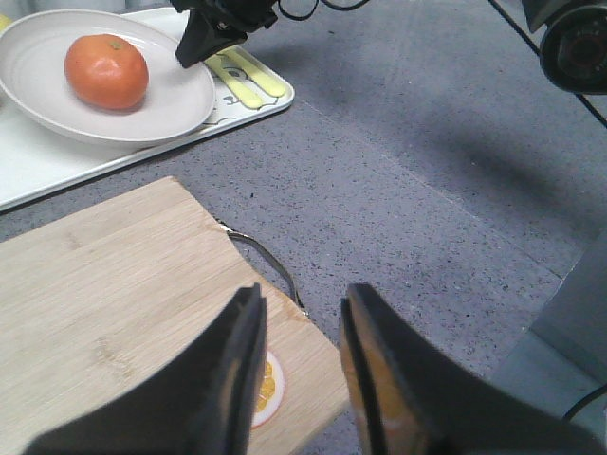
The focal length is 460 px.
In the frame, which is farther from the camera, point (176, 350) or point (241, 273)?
point (241, 273)

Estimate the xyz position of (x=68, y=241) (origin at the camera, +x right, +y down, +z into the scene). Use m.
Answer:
(-0.174, 0.026, 0.347)

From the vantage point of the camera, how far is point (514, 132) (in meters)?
0.57

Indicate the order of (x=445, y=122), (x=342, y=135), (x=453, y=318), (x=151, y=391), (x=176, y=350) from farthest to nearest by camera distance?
(x=445, y=122) > (x=342, y=135) > (x=453, y=318) > (x=176, y=350) > (x=151, y=391)

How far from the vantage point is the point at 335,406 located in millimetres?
289

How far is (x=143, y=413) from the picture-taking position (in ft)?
0.21

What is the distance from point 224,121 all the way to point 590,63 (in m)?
0.33

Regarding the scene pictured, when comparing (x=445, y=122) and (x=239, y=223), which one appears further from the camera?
(x=445, y=122)

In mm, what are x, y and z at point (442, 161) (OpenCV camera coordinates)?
(151, -49, 510)

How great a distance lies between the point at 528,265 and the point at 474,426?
398 mm

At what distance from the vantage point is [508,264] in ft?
1.36

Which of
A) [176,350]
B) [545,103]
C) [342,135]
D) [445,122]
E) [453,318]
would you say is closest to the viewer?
[176,350]

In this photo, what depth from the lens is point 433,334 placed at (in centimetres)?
35.3

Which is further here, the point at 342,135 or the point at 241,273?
the point at 342,135

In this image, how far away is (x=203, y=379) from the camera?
0.07 meters

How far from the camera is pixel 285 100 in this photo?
539mm

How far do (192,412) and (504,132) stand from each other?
0.58m

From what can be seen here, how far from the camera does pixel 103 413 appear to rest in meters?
0.07

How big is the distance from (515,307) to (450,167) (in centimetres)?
17.6

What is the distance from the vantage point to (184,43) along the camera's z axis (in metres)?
0.50

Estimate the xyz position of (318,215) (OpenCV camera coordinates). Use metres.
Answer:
(0.013, 0.008, 0.425)

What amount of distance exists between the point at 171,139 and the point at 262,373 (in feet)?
1.18

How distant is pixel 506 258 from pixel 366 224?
129 mm
